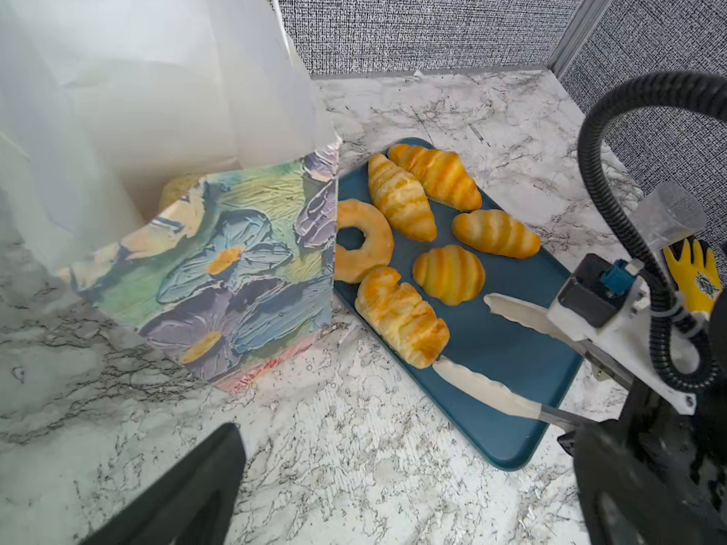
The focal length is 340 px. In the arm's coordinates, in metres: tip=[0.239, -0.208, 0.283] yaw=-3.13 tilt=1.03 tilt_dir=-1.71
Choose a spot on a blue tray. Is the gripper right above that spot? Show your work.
Blue tray: at (499, 352)
Going straight down, the gripper lands at: (327, 463)
Gap right in the picture: about 0.193 m
Gap up in the picture: about 0.109 m
Picture right, in the arm's axes = (cos(yaw), sin(yaw)) = (cos(-3.13), sin(-3.13)) = (-1.000, -0.012)
Picture up, in the arm's axes = (-sin(yaw), cos(yaw)) = (0.012, -1.000)
Move = gap right * picture right + gap up * picture up = 0.193 * (-1.000, -0.012) + 0.109 * (0.012, -1.000) = (-0.192, -0.111) m
New position = tip + move = (0.239, -0.208) + (-0.192, -0.111) = (0.047, -0.319) m
Distance to move = sqrt((-0.192)^2 + (-0.111)^2) = 0.222 m
Lined up (within 0.02 m)? 0.222 >= 0.02, so no
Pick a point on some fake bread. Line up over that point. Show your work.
Fake bread: at (449, 272)
Going straight down, the gripper lands at: (327, 463)
Gap right in the picture: about 0.116 m
Gap up in the picture: about 0.179 m
Picture right, in the arm's axes = (cos(yaw), sin(yaw)) = (cos(-3.13), sin(-3.13)) = (-1.000, -0.012)
Picture up, in the arm's axes = (-sin(yaw), cos(yaw)) = (0.012, -1.000)
Move = gap right * picture right + gap up * picture up = 0.116 * (-1.000, -0.012) + 0.179 * (0.012, -1.000) = (-0.114, -0.180) m
New position = tip + move = (0.239, -0.208) + (-0.114, -0.180) = (0.125, -0.388) m
Distance to move = sqrt((-0.114)^2 + (-0.180)^2) = 0.213 m
Already lined up (within 0.02 m)? 0.213 >= 0.02, so no
